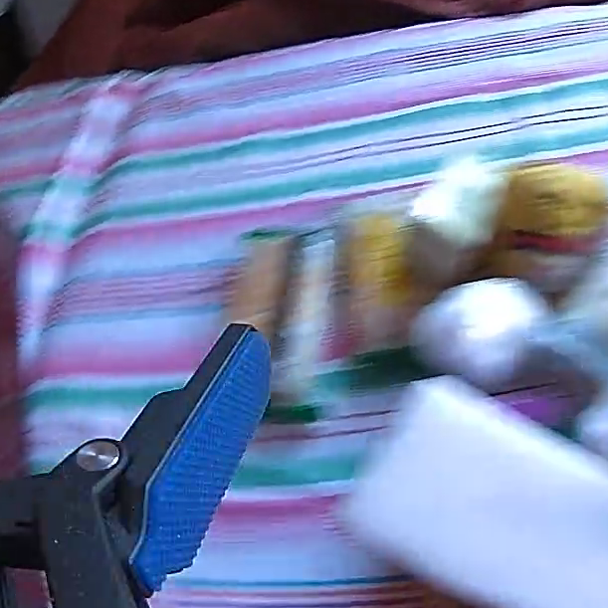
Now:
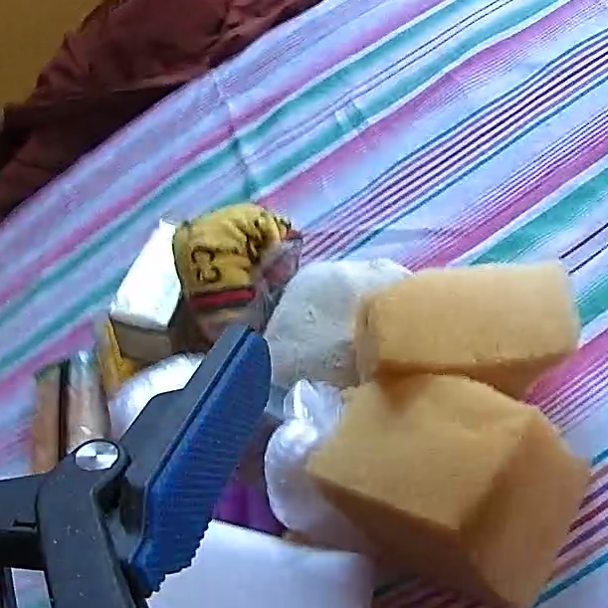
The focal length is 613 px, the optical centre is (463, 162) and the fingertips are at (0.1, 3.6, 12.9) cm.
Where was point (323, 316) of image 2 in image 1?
out of view
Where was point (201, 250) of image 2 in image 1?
[552, 196]
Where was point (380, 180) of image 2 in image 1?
out of view
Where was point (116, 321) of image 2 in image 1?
[424, 221]
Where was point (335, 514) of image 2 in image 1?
out of view
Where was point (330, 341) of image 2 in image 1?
out of view
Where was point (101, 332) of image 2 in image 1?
[353, 223]
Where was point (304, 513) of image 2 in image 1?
out of view
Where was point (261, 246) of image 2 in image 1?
[597, 212]
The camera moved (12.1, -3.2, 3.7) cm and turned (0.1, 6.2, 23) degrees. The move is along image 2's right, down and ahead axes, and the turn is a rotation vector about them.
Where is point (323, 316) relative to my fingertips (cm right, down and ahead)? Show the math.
Same point in image 1: out of view, so can't triangulate
Estimated depth ~ 22.0 cm
Right of the camera ~ -5.2 cm
Down from the camera ~ 5.8 cm
Offset = (right, down, depth) - fingertips = (-5.2, 5.8, 22.0) - (0.1, 3.6, 12.9) = (-5.3, 2.2, 9.1) cm
Is that point where the fingertips would close? no
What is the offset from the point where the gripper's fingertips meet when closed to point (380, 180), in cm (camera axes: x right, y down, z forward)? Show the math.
Same point in image 1: out of view, so can't triangulate
Estimated depth ~ 31.9 cm
Right of the camera = (x - centre x) * depth / focal length = (380 - 463) * 31.9 / 613 = -4.3 cm
Down from the camera = (y - centre y) * depth / focal length = (180 - 162) * 31.9 / 613 = 0.9 cm
Offset = (right, down, depth) - fingertips = (-4.3, 0.9, 31.9) - (0.1, 3.6, 12.9) = (-4.4, -2.7, 19.0) cm
Is that point where the fingertips would close? no
